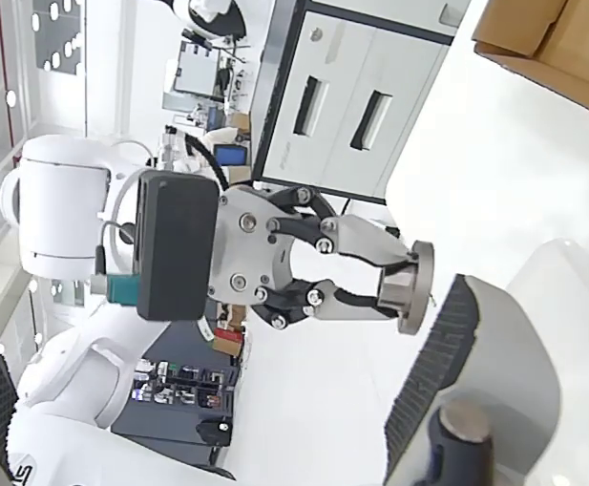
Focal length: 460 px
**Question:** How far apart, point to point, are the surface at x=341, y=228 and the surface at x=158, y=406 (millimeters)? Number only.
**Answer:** 5652

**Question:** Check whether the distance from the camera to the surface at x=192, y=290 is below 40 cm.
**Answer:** yes

